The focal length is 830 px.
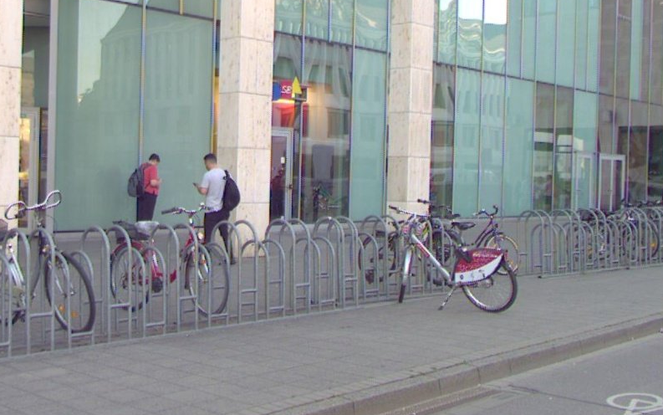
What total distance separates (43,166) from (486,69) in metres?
15.4

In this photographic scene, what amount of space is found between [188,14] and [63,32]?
3.30 meters

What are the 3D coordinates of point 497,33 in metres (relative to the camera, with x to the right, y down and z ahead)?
(5.00, -5.28, 27.44)

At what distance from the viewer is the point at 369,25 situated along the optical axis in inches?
877

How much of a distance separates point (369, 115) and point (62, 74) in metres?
9.58

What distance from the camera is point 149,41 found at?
1656 cm

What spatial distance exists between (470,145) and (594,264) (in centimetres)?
1158

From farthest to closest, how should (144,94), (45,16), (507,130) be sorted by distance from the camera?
1. (507,130)
2. (144,94)
3. (45,16)

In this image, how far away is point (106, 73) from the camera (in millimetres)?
15693

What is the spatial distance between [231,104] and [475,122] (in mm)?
13893

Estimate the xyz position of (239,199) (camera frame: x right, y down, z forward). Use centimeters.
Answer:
(-145, -11, 1291)

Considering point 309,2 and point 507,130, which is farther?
point 507,130

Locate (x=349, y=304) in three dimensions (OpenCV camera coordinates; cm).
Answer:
(16, 105, 970)

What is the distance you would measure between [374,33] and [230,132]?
9319 millimetres

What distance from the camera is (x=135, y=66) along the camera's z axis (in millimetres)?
16231

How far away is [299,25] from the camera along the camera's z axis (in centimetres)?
2016

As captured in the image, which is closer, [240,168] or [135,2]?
[240,168]

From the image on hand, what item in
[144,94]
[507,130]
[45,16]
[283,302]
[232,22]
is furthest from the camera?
[507,130]

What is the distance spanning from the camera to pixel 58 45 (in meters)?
14.7

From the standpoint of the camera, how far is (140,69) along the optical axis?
16381 mm

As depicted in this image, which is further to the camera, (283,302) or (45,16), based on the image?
(45,16)

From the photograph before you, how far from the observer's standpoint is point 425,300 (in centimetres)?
1010

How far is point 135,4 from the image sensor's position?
1618 cm
